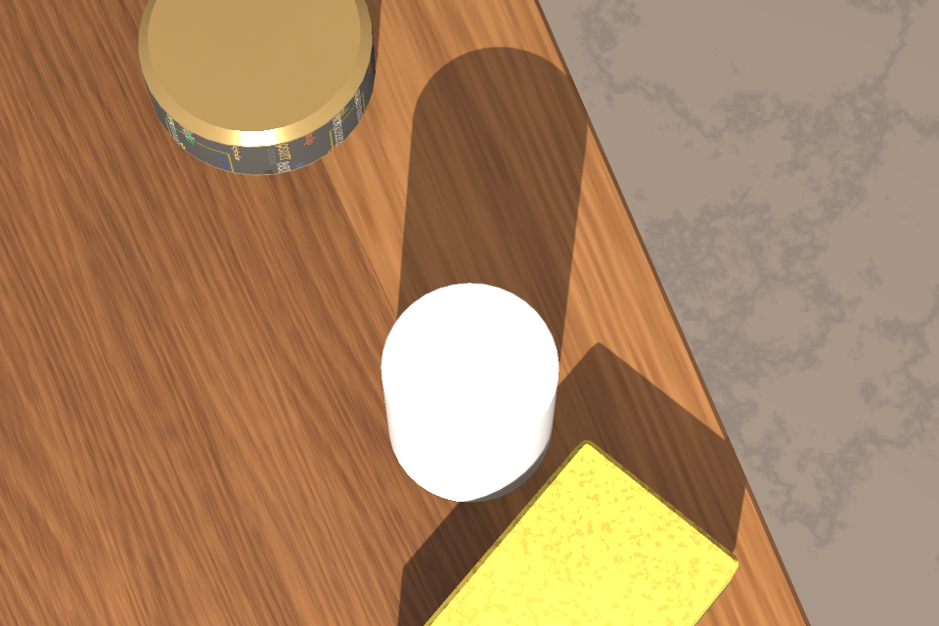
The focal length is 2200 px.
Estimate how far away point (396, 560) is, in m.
0.767
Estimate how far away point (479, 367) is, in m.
0.720
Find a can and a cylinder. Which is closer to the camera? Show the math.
Can: at (258, 77), depth ~ 78.9 cm
Cylinder: at (469, 390), depth ~ 71.7 cm
Compare the depths: 71.7 < 78.9
Closer to the camera: cylinder
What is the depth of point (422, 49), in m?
0.831
